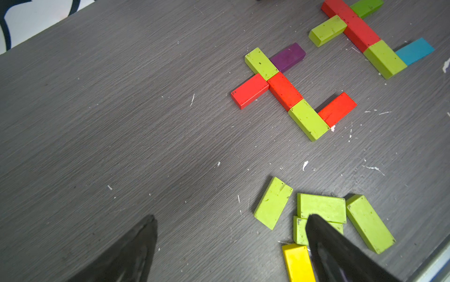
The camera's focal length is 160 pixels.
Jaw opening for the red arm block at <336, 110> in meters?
Something like 0.028 m.
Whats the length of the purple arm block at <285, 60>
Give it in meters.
Around 0.057 m, longest side.
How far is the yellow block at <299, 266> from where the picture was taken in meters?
About 0.197 m.
